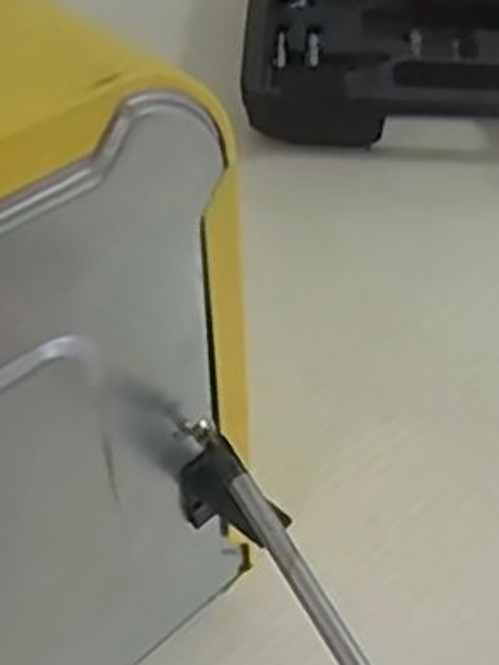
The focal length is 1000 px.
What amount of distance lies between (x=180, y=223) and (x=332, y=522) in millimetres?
163

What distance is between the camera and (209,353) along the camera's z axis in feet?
0.702

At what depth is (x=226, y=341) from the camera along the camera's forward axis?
21.6 cm

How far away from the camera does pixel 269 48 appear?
509mm

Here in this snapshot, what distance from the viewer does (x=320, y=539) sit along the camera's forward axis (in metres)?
0.320

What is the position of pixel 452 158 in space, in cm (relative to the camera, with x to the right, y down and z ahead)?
(9.3, -7.9, 46.6)

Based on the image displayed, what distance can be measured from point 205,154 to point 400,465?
17.5 centimetres

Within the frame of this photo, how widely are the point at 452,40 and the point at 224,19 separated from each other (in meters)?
0.115

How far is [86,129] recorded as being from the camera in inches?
6.40

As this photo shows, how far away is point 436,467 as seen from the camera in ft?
1.065

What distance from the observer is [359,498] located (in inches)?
12.82

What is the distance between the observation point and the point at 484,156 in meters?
0.465

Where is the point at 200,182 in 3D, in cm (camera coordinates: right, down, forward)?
(-0.8, -2.6, 18.6)

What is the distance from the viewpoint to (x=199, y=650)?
0.874 ft

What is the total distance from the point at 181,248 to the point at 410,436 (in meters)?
0.168

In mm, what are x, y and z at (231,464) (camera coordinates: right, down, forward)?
(-4, 28, 208)
